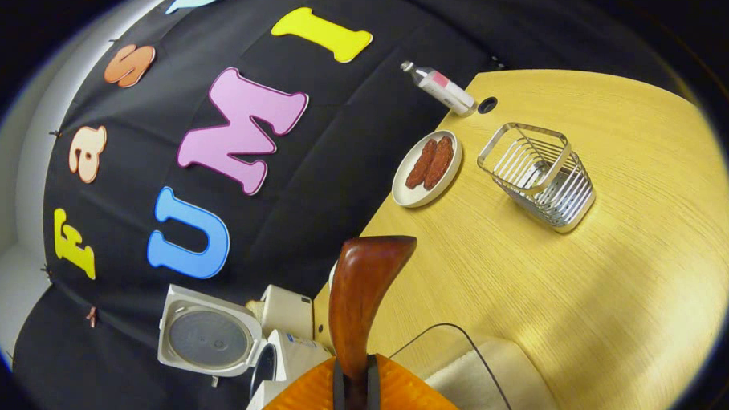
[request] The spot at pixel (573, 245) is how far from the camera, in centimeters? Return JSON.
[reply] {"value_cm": 19.3}
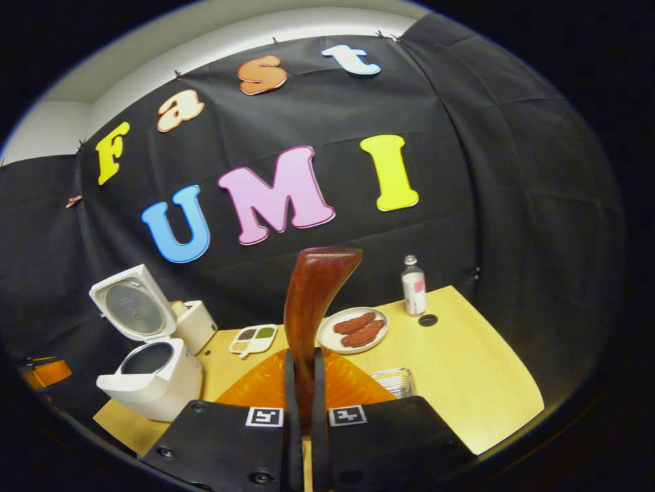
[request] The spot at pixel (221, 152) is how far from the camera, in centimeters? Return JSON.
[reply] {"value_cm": 65.6}
